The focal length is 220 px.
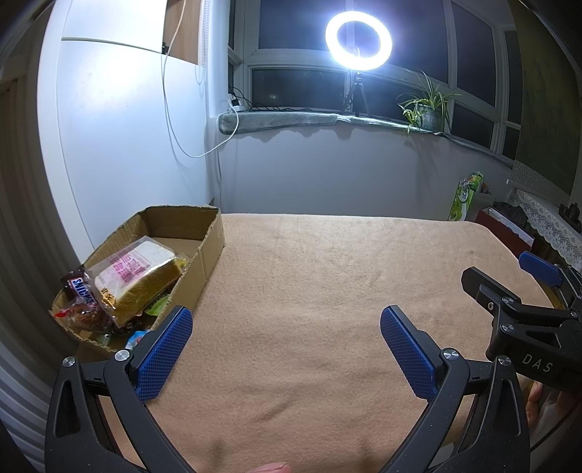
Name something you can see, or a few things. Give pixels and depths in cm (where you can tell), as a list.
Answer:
- potted plant (427, 107): 62.8 cm
- lit ring light (358, 40)
- tan cloth (309, 291): 28.2 cm
- reddish wrapped snack (85, 314)
- bagged bread slice (140, 276): 20.4 cm

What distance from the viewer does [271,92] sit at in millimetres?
1270

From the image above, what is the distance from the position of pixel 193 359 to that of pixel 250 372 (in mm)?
62

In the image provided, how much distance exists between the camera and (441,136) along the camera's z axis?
27.43 inches

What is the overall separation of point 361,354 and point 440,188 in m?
0.967

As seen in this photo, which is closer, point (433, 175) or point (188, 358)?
point (188, 358)

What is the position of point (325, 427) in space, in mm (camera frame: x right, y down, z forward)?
(34, 158, 140)

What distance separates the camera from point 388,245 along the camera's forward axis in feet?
1.209

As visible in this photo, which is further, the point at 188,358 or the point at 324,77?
the point at 324,77

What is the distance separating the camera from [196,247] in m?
0.347

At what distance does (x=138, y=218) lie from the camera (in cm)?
33.5

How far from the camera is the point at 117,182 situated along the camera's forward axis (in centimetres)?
29.5

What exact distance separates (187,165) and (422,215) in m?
0.993

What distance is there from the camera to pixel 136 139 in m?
0.331

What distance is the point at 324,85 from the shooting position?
1235mm

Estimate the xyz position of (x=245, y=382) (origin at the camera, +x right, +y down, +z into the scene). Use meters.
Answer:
(-0.038, 0.131, 0.178)

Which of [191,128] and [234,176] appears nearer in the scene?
[191,128]

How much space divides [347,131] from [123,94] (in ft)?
2.326
